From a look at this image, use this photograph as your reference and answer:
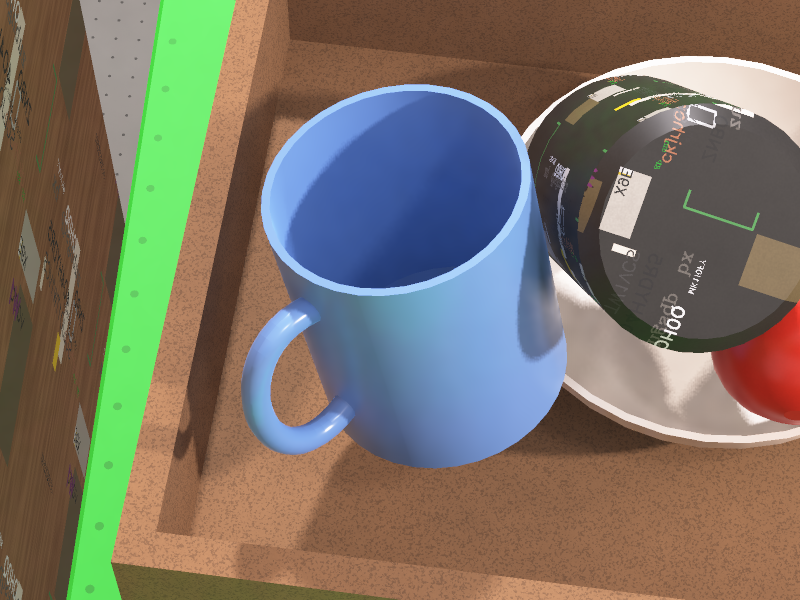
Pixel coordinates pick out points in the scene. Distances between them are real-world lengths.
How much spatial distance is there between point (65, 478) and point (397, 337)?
825 mm

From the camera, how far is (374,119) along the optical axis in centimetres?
72.1

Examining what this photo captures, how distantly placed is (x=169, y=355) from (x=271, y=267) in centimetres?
11.3

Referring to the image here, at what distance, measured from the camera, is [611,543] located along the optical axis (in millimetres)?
793

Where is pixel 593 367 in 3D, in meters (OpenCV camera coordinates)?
(0.077, 0.027, 0.819)

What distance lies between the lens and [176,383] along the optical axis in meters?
0.745

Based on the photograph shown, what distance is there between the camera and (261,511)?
798 mm

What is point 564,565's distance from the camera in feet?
2.585

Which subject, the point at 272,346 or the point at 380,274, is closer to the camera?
the point at 272,346

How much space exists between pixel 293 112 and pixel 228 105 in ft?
0.293

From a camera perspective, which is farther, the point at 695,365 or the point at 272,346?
the point at 695,365

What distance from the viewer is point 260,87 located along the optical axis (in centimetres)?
84.0

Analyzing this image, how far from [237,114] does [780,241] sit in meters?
0.238

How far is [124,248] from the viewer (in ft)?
2.831

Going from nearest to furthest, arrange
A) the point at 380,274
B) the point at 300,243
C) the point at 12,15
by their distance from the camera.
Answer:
the point at 300,243 → the point at 380,274 → the point at 12,15

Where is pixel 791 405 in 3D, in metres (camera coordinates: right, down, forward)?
(0.140, 0.038, 0.732)

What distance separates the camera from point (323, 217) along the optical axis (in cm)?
73.9
